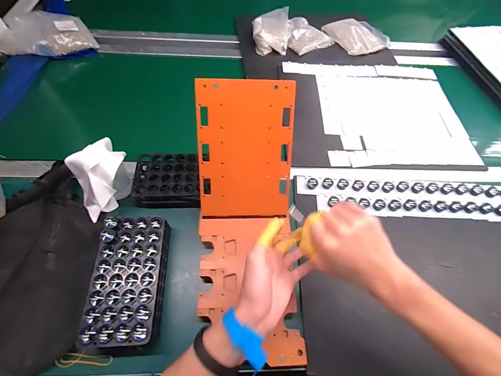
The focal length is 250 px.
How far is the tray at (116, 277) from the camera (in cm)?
41.8
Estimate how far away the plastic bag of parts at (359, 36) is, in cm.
82.0
